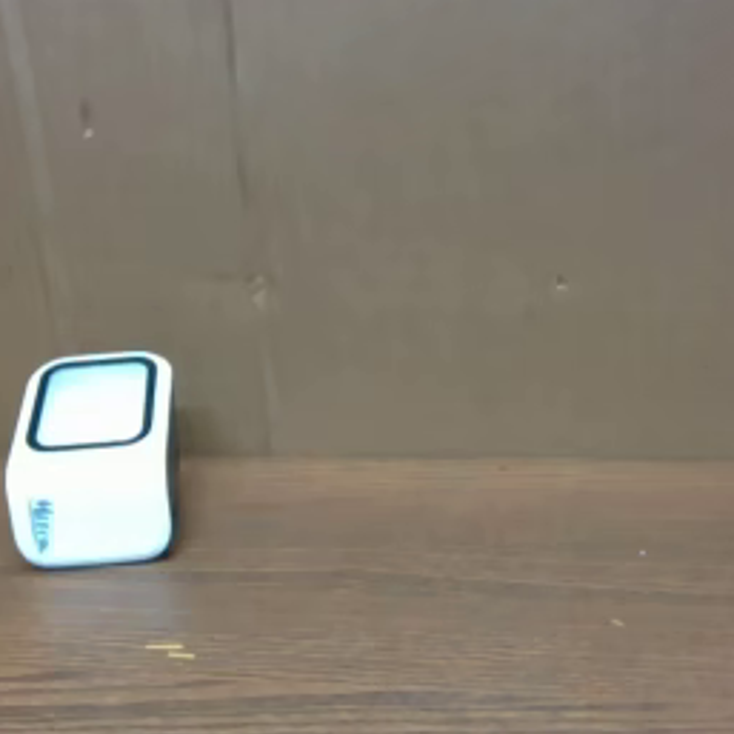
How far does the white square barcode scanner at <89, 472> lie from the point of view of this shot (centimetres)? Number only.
51.4
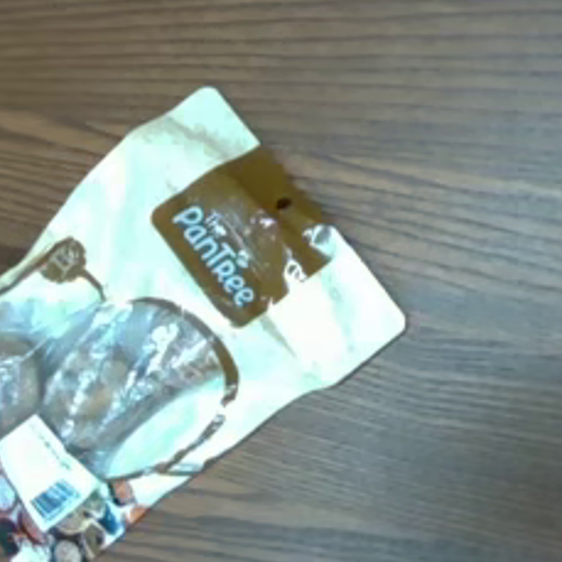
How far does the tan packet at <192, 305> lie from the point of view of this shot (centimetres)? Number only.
36.9
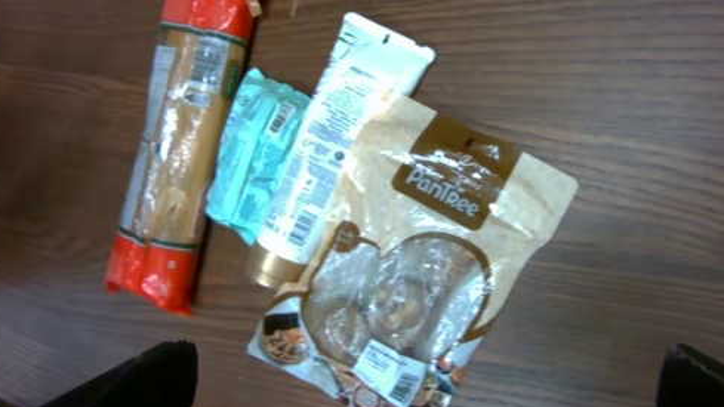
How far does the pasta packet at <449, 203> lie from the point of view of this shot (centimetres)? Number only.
33.0
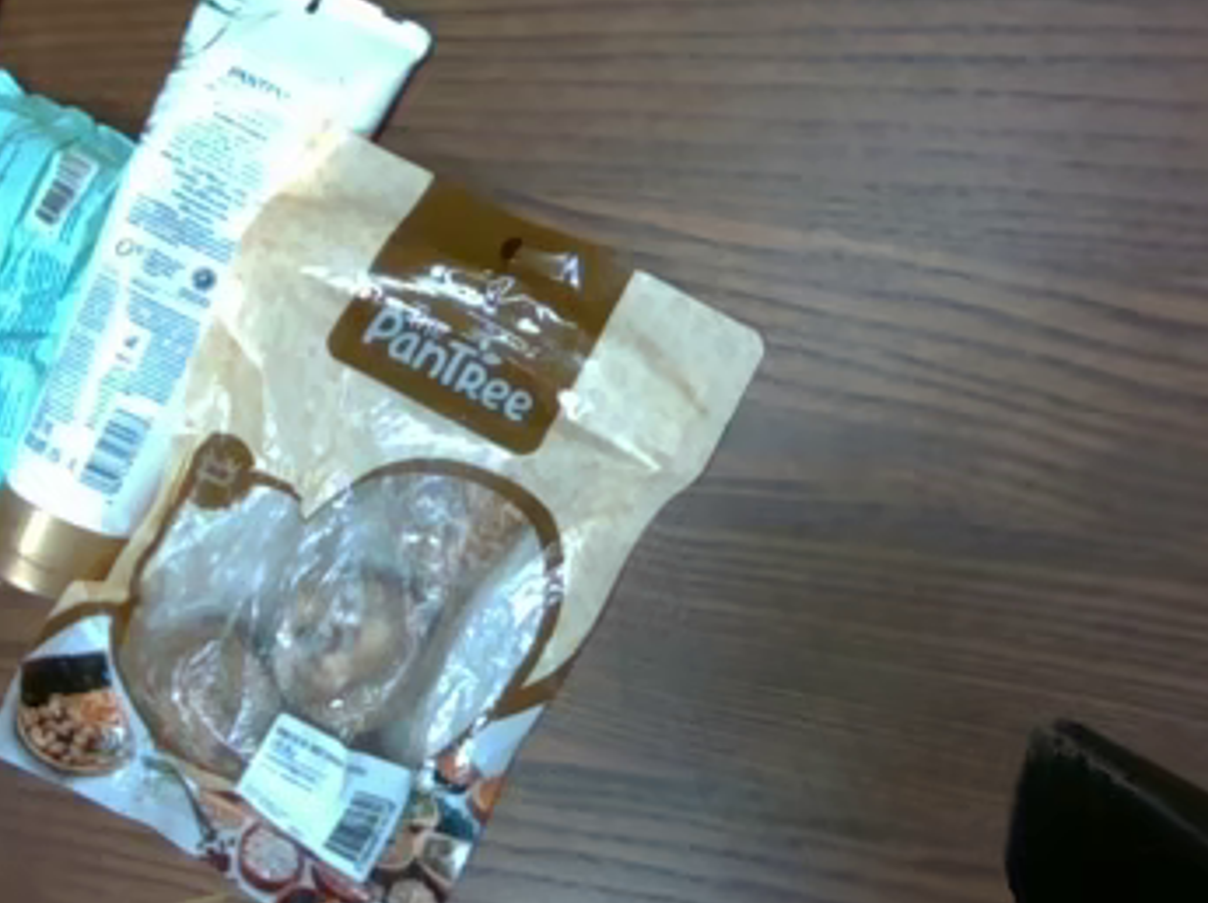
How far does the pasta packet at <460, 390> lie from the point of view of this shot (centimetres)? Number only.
33.1
